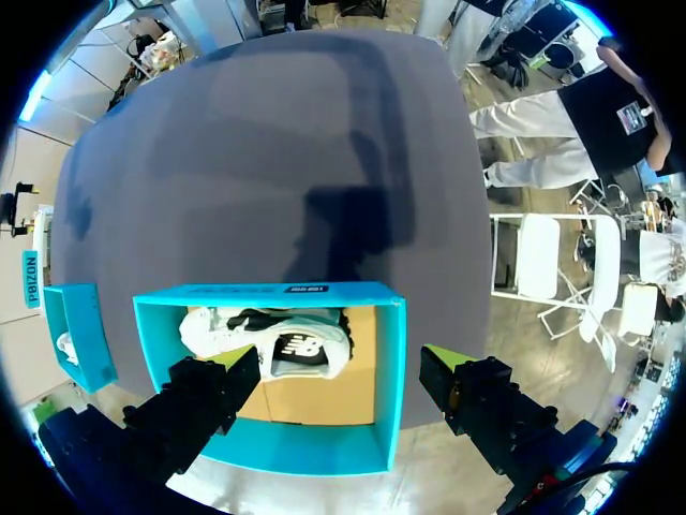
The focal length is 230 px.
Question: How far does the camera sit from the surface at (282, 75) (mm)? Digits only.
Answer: 352

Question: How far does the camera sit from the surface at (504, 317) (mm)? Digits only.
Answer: 1191

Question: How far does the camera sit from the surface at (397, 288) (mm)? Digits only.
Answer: 373

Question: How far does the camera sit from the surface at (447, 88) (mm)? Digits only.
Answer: 361

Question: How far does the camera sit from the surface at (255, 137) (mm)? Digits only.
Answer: 357

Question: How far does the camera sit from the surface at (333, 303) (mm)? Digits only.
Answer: 228

